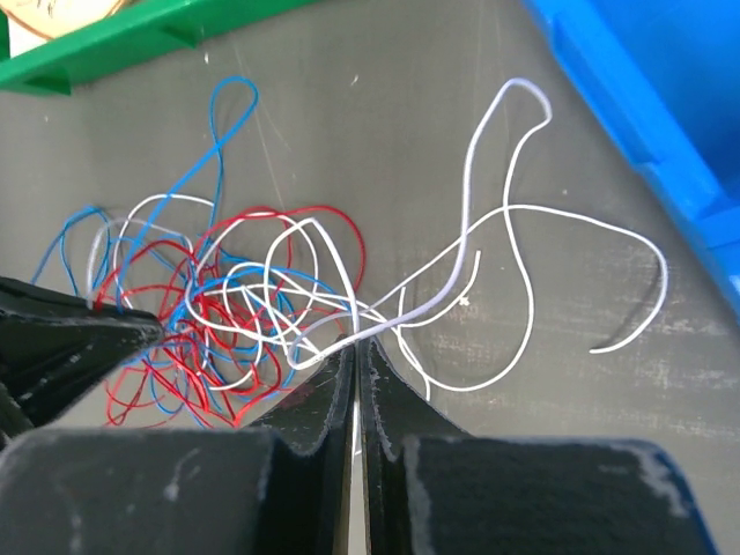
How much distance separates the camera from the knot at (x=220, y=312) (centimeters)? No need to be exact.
Approximately 33 centimeters
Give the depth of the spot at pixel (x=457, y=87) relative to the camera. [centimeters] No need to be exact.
Approximately 25 centimeters
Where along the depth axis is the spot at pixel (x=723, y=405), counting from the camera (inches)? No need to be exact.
Approximately 9 inches
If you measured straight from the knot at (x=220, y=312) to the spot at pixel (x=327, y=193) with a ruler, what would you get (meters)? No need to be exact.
Approximately 0.12 meters
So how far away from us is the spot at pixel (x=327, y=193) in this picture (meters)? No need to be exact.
Approximately 0.29 meters
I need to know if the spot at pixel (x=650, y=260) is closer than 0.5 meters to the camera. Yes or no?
Yes
